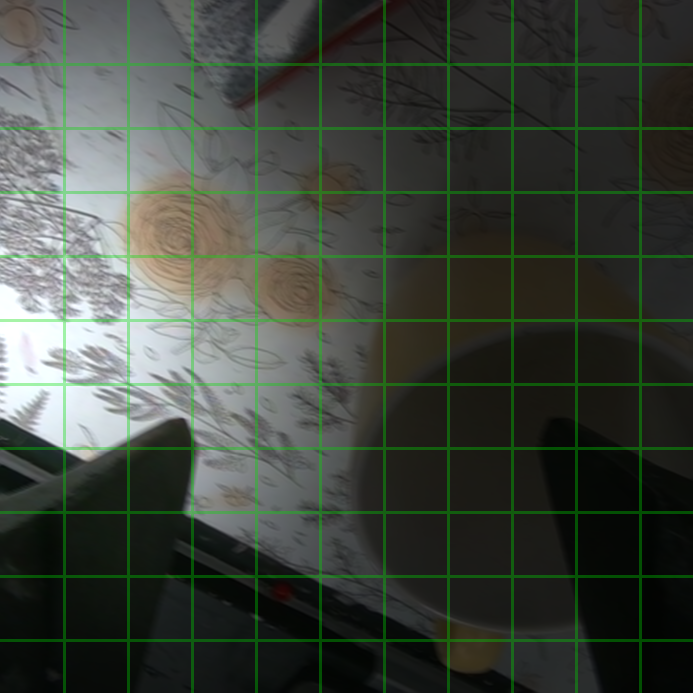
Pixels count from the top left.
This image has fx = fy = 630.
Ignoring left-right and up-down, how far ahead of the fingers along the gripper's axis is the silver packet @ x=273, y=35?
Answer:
0.070 m
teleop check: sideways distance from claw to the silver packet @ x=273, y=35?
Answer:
left 0.022 m
